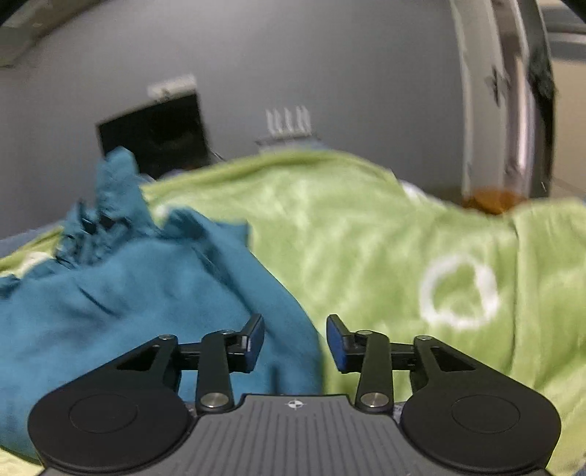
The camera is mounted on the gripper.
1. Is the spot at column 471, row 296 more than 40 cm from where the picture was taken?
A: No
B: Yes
A
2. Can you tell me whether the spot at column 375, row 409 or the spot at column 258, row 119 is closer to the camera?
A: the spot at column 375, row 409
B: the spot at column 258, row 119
A
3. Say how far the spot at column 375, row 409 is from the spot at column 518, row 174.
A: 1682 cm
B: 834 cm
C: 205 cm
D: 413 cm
C
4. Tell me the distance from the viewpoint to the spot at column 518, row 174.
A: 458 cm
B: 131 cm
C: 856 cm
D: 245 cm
B
